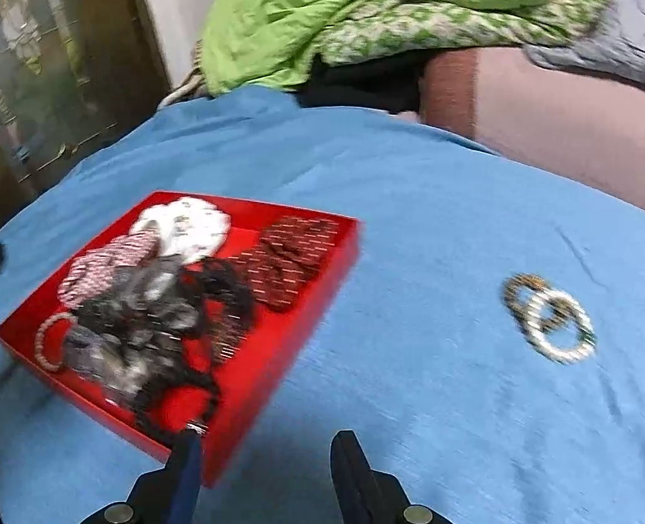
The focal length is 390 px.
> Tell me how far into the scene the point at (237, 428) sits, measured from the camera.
197 millimeters
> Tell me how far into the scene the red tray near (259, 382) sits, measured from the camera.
211 millimeters
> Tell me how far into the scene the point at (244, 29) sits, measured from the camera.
698 millimeters
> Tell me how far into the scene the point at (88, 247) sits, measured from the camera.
328 millimeters
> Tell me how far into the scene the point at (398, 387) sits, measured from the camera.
234 millimeters
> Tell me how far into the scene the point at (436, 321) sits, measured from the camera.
279 millimeters
